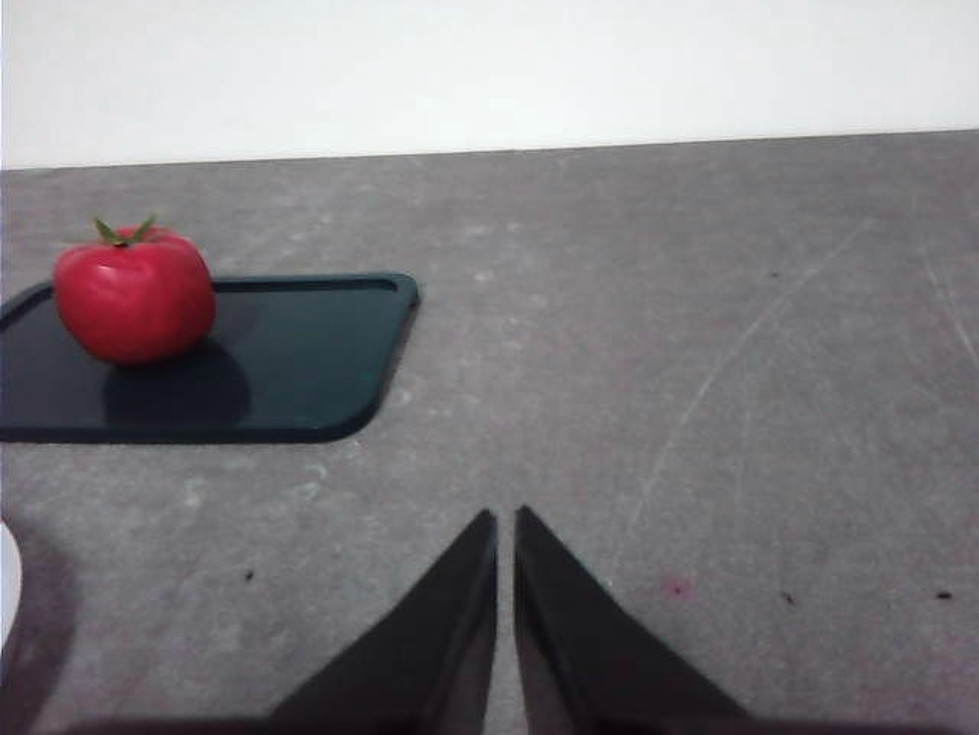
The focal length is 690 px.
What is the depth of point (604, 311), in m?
0.412
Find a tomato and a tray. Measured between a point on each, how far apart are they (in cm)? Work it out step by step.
Tomato: pixel (133, 291), depth: about 34.4 cm
Tray: pixel (297, 359), depth: about 37.9 cm
Offset across the image: about 7.8 cm
Depth offset = 37.9 - 34.4 = 3.5 cm
Distance = sqrt(offset across the image^2 + depth offset^2) = sqrt(7.8^2 + 3.5^2) = 8.5 cm
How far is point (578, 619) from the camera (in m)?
0.083
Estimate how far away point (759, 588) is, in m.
0.244
